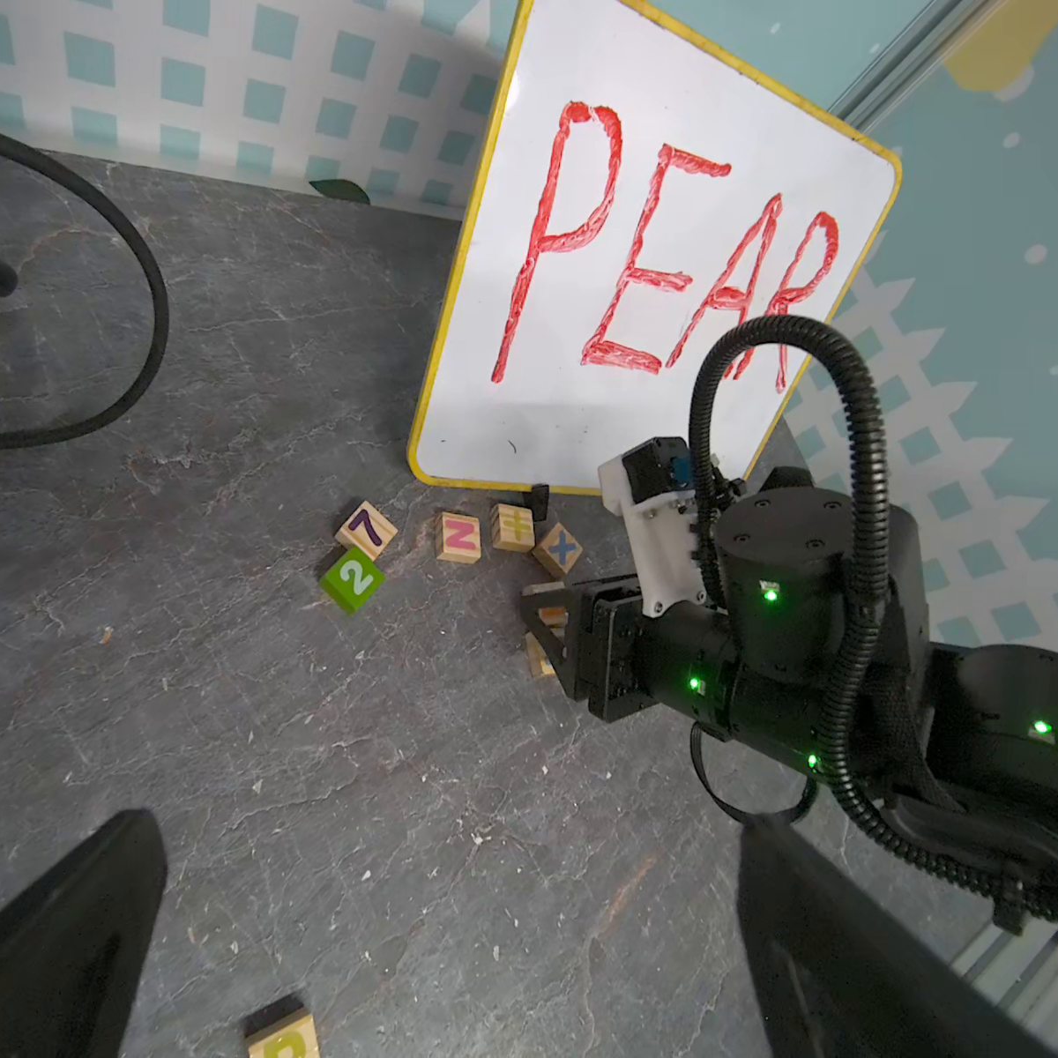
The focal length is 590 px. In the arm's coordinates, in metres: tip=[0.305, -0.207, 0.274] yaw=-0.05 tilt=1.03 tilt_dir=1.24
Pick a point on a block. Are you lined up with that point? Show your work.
Block: at (368, 531)
Spot straight below the gripper: (228, 855)
Error right in the picture ≈ 0.058 m
Error up in the picture ≈ 0.178 m
Picture right, in the arm's axes = (cos(yaw), sin(yaw)) = (cos(-0.05), sin(-0.05)) = (0.999, -0.050)
Picture up, in the arm's axes = (-sin(yaw), cos(yaw)) = (0.050, 0.999)
Move = error right × picture right + error up × picture up = 0.058 × (0.999, -0.050) + 0.178 × (0.050, 0.999) = (0.067, 0.175) m
Target = tip + move = (0.305, -0.207) + (0.067, 0.175) = (0.372, -0.032) m
Length of the move = √(0.067² + 0.175²) = 0.187 m
Lined up (within 0.02 m)? 0.187 ≥ 0.02, so no
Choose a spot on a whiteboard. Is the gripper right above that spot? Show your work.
Whiteboard: at (739, 167)
Spot straight below the gripper: (228, 855)
Error right in the picture ≈ 0.231 m
Error up in the picture ≈ 0.371 m
Picture right, in the arm's axes = (cos(yaw), sin(yaw)) = (cos(-0.05), sin(-0.05)) = (0.999, -0.050)
Picture up, in the arm's axes = (-sin(yaw), cos(yaw)) = (0.050, 0.999)
Move = error right × picture right + error up × picture up = 0.231 × (0.999, -0.050) + 0.371 × (0.050, 0.999) = (0.249, 0.359) m
Target = tip + move = (0.305, -0.207) + (0.249, 0.359) = (0.554, 0.152) m
Length of the move = √(0.249² + 0.359²) = 0.437 m
Lined up (within 0.02 m)? 0.437 ≥ 0.02, so no
